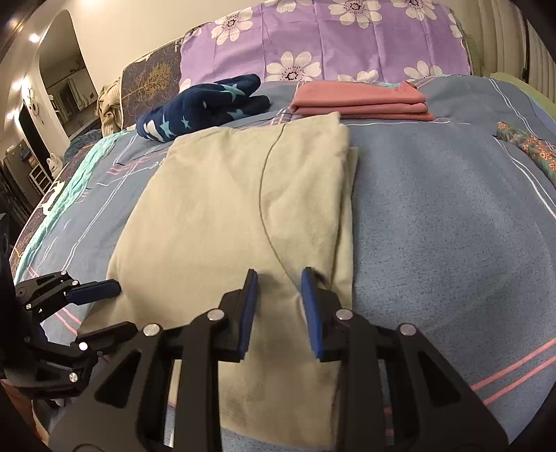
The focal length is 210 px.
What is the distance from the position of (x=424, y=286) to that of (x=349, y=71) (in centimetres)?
85.5

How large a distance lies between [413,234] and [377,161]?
8.4 cm

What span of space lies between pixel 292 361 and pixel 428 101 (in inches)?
22.86

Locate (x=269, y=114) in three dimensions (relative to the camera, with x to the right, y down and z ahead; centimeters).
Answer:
(-1.8, -17.9, 33.1)

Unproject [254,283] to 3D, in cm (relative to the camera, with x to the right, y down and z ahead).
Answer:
(-1.3, 3.3, 10.8)

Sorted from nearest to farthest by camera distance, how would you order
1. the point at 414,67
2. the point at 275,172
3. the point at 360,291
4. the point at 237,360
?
the point at 237,360, the point at 360,291, the point at 275,172, the point at 414,67

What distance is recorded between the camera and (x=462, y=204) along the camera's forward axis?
0.12 m

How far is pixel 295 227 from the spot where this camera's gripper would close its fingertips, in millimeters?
33

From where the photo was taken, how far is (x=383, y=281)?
0.11 m

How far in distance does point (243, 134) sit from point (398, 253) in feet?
0.71

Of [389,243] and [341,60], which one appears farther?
[341,60]

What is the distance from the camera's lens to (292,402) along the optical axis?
7.5 cm

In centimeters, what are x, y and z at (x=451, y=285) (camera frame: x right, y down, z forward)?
(9.8, 3.7, 8.7)

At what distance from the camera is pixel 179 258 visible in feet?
0.46

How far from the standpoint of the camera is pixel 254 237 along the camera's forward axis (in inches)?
5.43

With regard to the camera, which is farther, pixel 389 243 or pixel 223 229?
pixel 223 229

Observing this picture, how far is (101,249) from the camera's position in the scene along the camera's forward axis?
7.86 inches

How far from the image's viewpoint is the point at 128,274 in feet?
0.47

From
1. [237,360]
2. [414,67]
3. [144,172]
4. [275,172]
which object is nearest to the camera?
[237,360]

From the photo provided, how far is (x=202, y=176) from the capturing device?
20.3cm

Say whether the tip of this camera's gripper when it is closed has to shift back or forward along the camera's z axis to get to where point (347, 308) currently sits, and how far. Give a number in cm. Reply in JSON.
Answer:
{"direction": "back", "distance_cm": 2.8}

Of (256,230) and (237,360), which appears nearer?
(237,360)

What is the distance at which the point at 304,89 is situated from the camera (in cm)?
28.8

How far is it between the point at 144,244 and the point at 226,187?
0.293 feet

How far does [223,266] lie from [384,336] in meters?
0.10

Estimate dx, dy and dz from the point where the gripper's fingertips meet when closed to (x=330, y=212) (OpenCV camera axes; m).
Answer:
(0.032, -0.041, 0.004)

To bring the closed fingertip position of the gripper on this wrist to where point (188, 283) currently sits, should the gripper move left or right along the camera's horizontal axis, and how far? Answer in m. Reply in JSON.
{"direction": "left", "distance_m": 0.062}
